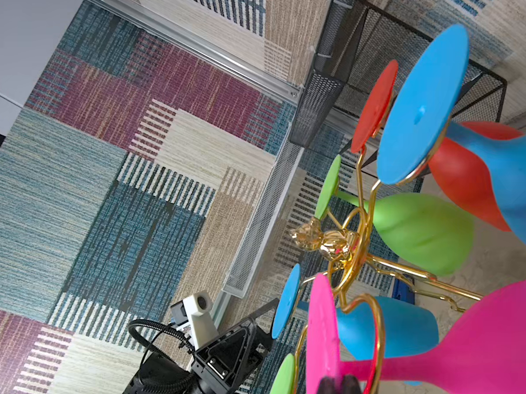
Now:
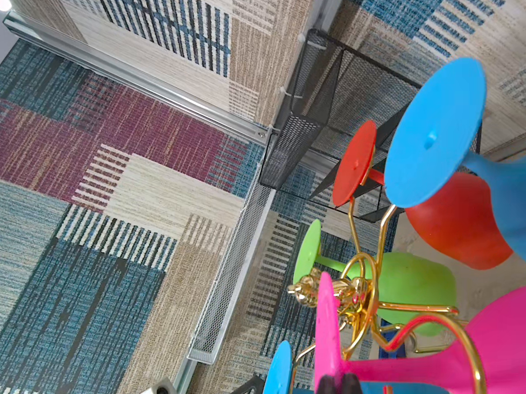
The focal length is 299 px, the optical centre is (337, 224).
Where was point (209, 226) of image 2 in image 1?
[243, 179]
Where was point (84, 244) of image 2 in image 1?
[139, 188]
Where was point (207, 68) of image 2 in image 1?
[245, 27]
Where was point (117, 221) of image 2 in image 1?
[166, 169]
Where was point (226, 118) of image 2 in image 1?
[261, 77]
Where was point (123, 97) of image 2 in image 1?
[170, 56]
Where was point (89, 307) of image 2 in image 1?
[143, 241]
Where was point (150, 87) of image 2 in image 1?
[193, 46]
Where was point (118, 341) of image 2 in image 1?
[166, 272]
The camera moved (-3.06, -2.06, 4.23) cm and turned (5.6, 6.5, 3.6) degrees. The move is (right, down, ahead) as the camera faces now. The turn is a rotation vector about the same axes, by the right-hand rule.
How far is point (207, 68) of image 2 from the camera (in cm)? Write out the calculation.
In image 1: (245, 27)
Lens distortion: small, but non-square pixels can throw off triangulation
Estimated depth: about 59.3 cm
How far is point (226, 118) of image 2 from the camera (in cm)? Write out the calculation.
In image 1: (261, 77)
Lens distortion: small, but non-square pixels can throw off triangulation
Estimated depth: about 73.7 cm
